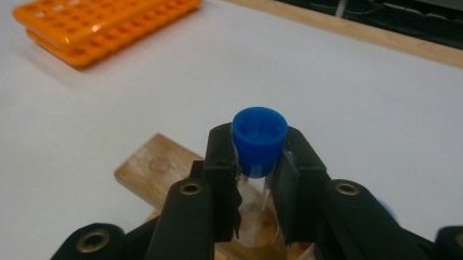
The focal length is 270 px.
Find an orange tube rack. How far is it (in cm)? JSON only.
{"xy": [106, 18], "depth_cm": 33.6}
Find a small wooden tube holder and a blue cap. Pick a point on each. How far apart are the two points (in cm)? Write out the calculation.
Small wooden tube holder: pixel (162, 173), depth ≈ 14.2 cm
Blue cap: pixel (259, 133), depth ≈ 8.8 cm
Gap across the image ≈ 4.9 cm
Depth gap = 14.2 - 8.8 = 5.4 cm
Distance = √(gap across the image² + depth gap²) = √(4.9² + 5.4²) = 7.3 cm
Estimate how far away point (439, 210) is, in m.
0.222
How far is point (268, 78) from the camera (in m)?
0.334
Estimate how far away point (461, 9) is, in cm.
131.5
